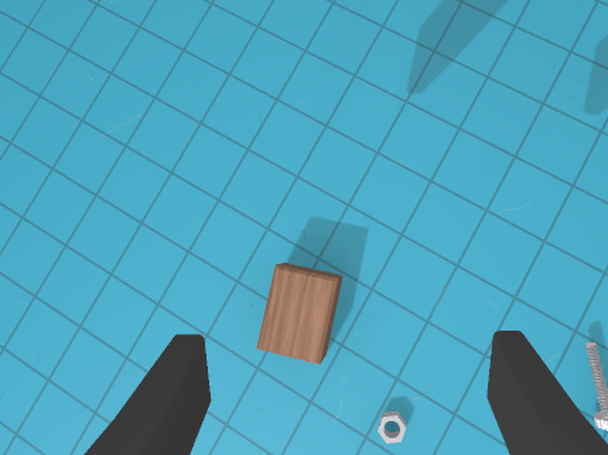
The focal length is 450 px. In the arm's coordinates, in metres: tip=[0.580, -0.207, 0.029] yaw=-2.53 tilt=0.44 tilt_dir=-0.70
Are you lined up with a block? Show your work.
Block: pixel (300, 312)
Spot straight below the gripper: (372, 312)
Offset right in the picture ≈ -0.026 m
Offset up in the picture ≈ 0.003 m
Picture right, in the arm's axes = (cos(yaw), sin(yaw)) = (cos(-2.53), sin(-2.53)) = (-0.819, -0.574)
Picture up, in the arm's axes = (-sin(yaw), cos(yaw)) = (0.574, -0.819)
Move = offset right × picture right + offset up × picture up = -0.026 × (-0.819, -0.574) + 0.003 × (0.574, -0.819) = (0.023, 0.012) m
Goal = tip + move = (0.580, -0.207) + (0.023, 0.012) = (0.603, -0.195) m
Length of the move = √(0.023² + 0.012²) = 0.026 m
Lined up (within 0.02 m)? 0.026 ≥ 0.02, so no
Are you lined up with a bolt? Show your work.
Bolt: pixel (605, 411)
Spot straight below the gripper: (372, 312)
Offset right in the picture ≈ 0.086 m
Offset up in the picture ≈ -0.034 m
Picture right, in the arm's axes = (cos(yaw), sin(yaw)) = (cos(-2.53), sin(-2.53)) = (-0.819, -0.574)
Picture up, in the arm's axes = (-sin(yaw), cos(yaw)) = (0.574, -0.819)
Move = offset right × picture right + offset up × picture up = 0.086 × (-0.819, -0.574) + (-0.034) × (0.574, -0.819) = (-0.090, -0.022) m
Goal = tip + move = (0.580, -0.207) + (-0.090, -0.022) = (0.490, -0.229) m
Length of the move = √((-0.090)² + (-0.022)²) = 0.093 m
Lined up (within 0.02 m)? 0.093 ≥ 0.02, so no
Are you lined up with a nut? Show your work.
Nut: pixel (386, 433)
Spot straight below the gripper: (372, 312)
Offset right in the picture ≈ 0.005 m
Offset up in the picture ≈ -0.045 m
Picture right, in the arm's axes = (cos(yaw), sin(yaw)) = (cos(-2.53), sin(-2.53)) = (-0.819, -0.574)
Picture up, in the arm's axes = (-sin(yaw), cos(yaw)) = (0.574, -0.819)
Move = offset right × picture right + offset up × picture up = 0.005 × (-0.819, -0.574) + (-0.045) × (0.574, -0.819) = (-0.030, 0.034) m
Goal = tip + move = (0.580, -0.207) + (-0.030, 0.034) = (0.550, -0.173) m
Length of the move = √((-0.030)² + 0.034²) = 0.045 m
Lined up (within 0.02 m)? 0.045 ≥ 0.02, so no
